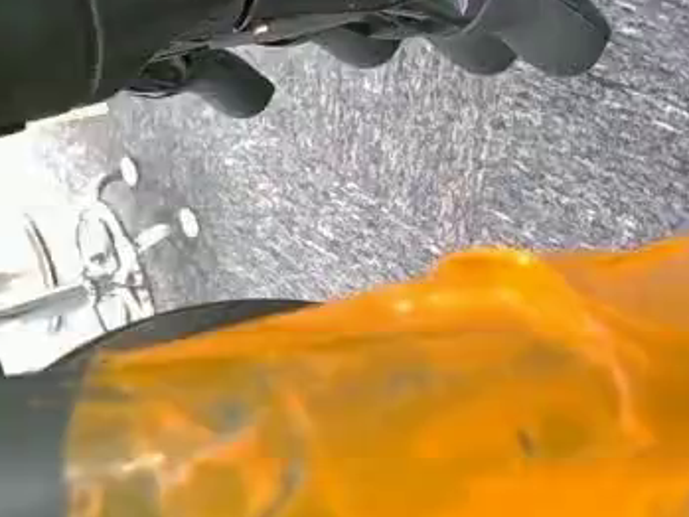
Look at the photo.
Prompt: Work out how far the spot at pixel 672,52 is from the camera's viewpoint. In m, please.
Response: 0.625 meters

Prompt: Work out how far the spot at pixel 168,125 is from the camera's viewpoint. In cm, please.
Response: 128.1 centimeters

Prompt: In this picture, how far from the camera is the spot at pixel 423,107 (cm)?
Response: 85.3 centimeters

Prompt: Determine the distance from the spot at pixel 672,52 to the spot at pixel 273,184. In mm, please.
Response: 592 millimeters

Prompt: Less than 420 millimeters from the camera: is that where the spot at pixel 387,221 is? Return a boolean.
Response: false

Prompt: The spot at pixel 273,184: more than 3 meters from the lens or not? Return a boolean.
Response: false

